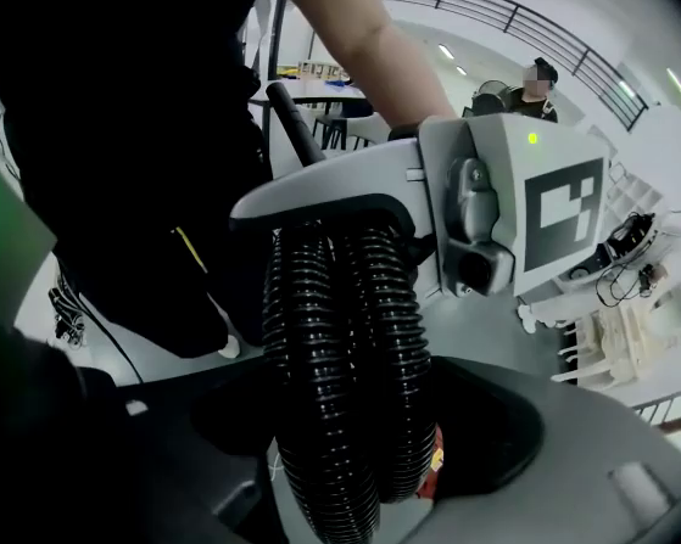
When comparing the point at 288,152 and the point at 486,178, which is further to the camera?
the point at 288,152

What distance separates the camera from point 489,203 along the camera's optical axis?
0.070 m

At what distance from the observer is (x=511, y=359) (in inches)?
38.70

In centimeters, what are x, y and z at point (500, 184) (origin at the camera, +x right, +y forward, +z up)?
(7.2, 6.1, 4.0)

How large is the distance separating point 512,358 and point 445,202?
169.4cm

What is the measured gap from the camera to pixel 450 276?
9.8cm

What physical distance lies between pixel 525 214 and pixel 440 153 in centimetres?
4.9

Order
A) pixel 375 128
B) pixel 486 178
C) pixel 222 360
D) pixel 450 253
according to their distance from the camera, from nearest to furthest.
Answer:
pixel 486 178, pixel 450 253, pixel 222 360, pixel 375 128

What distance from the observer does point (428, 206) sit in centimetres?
8.0

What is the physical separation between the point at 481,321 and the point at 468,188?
1.499 m

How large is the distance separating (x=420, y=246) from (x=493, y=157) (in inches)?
2.40

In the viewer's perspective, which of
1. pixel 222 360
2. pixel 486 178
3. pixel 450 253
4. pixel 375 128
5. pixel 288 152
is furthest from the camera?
pixel 288 152

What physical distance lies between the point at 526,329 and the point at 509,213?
77.39 inches

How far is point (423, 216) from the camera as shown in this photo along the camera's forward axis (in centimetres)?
8.3

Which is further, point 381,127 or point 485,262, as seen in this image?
point 381,127

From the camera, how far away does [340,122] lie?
0.939 m

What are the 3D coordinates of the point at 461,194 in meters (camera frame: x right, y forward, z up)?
(0.055, 0.070, 0.036)

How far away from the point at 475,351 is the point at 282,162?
2.335 m

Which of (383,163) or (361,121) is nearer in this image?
(383,163)

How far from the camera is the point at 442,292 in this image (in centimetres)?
11.3

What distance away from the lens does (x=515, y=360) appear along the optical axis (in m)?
0.979

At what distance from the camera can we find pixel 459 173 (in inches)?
2.62

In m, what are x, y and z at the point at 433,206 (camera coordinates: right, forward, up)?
(0.045, 0.080, 0.032)
